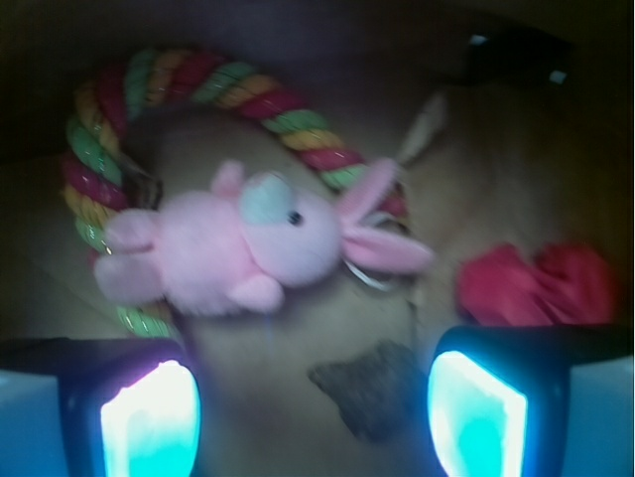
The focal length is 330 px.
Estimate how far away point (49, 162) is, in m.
0.133
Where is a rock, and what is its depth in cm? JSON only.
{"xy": [373, 390], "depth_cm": 12.0}
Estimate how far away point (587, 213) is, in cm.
11.9
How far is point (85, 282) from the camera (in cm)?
13.0
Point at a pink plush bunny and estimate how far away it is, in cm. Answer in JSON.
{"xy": [243, 244], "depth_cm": 10.6}
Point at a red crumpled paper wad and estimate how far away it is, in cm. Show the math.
Pixel: (536, 282)
Endpoints: (456, 286), (613, 283)
Size in pixels = √((613 - 456)² + (286 - 283)²) = 157 px
Physical size ≈ 5.0 cm
Distance = focal length · physical size / size in pixels = 330 · 5.0 / 157 = 10.5 cm
